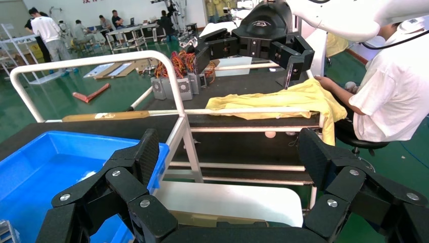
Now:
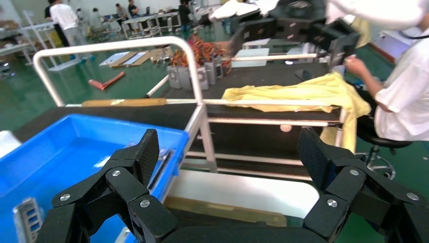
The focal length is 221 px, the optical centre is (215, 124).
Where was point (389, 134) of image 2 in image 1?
[367, 136]
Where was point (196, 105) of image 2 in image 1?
[178, 116]
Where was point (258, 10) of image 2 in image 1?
[222, 30]
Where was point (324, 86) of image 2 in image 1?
[303, 93]
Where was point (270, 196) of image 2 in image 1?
[253, 203]
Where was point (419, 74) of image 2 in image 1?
[385, 79]
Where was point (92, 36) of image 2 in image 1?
[76, 48]
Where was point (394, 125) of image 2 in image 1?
[370, 127]
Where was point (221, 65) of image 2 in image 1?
[205, 75]
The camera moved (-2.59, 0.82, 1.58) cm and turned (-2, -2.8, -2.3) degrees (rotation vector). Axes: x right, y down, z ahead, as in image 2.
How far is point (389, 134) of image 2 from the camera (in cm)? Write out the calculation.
Match in image 1: (367, 136)
Lens distortion: small
Without the rotation = (367, 136) rotated by (2, 2.8, 2.3) degrees = (383, 135)
Disparity in x = 383 - 389 = -6 px, too small to triangulate
Depth by eye ≈ 116.1 cm
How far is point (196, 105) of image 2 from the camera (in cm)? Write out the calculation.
Match in image 1: (178, 116)
Lens distortion: small
Without the rotation = (178, 116) rotated by (2, 2.8, 2.3) degrees = (189, 107)
Disparity in x = 189 - 196 = -7 px, too small to triangulate
Depth by eye ≈ 84.4 cm
